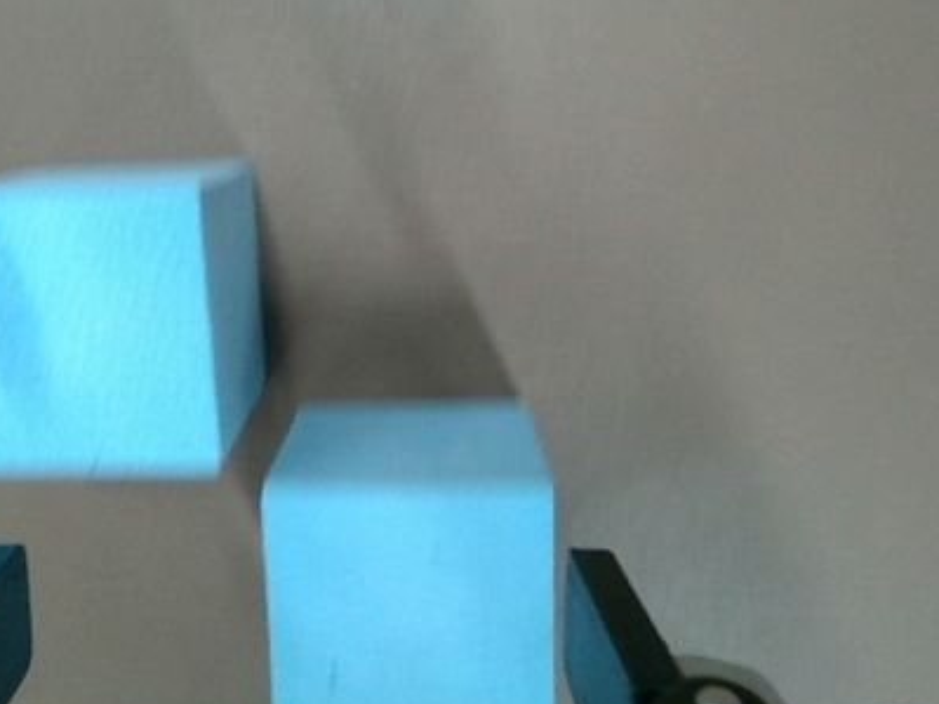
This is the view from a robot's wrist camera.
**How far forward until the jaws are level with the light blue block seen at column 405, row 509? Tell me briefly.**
Still 0.027m.

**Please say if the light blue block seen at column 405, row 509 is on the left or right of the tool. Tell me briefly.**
Right, judging by the image.

